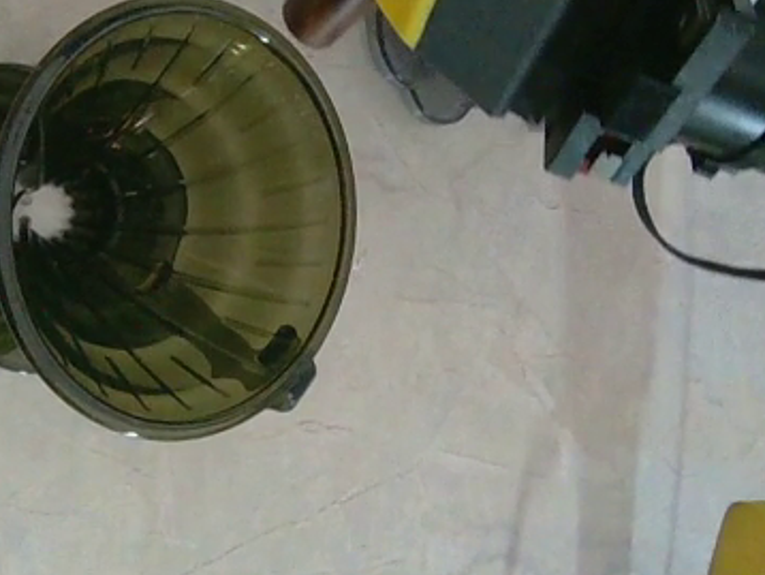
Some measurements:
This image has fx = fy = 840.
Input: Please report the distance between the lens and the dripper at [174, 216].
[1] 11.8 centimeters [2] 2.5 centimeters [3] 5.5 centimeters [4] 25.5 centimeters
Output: 4
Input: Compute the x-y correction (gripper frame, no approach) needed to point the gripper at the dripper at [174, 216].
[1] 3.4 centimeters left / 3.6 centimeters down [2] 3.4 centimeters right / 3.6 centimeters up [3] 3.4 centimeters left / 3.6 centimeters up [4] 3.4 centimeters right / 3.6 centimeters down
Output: 1
